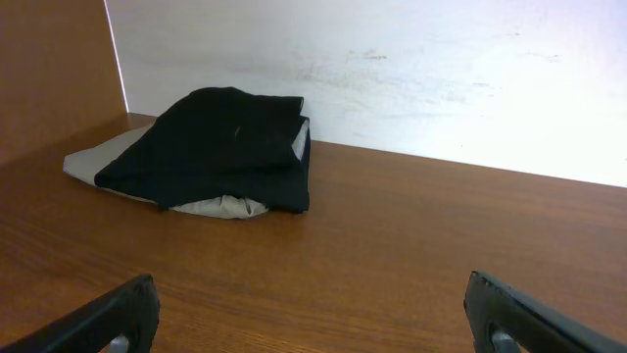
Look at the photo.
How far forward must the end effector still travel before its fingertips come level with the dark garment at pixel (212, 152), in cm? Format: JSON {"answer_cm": 34.9}
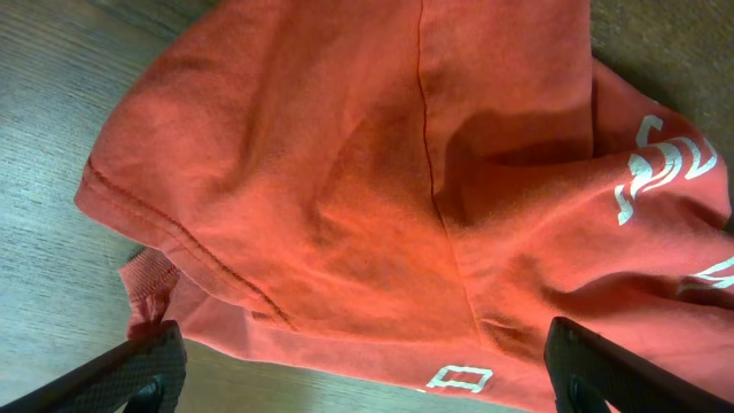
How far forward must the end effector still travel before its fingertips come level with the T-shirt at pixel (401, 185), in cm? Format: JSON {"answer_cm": 7.3}
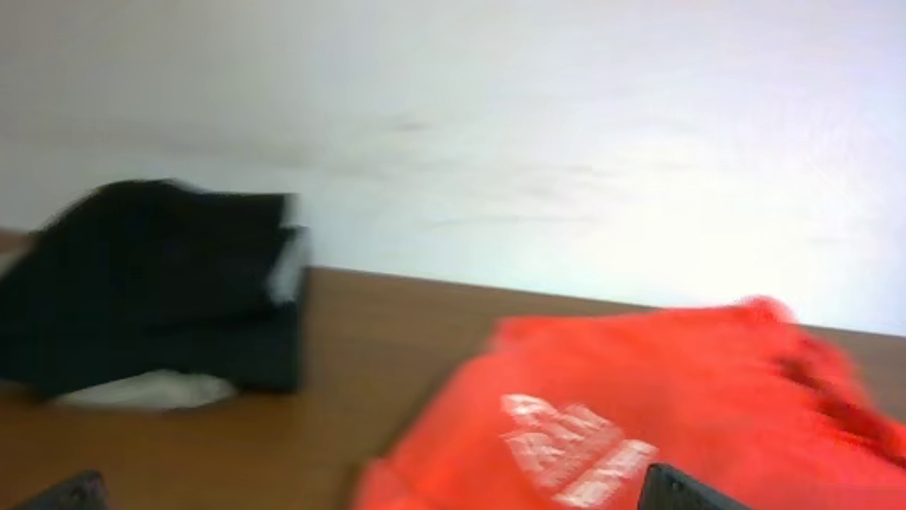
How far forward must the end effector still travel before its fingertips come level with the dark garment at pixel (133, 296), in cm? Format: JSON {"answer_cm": 32.4}
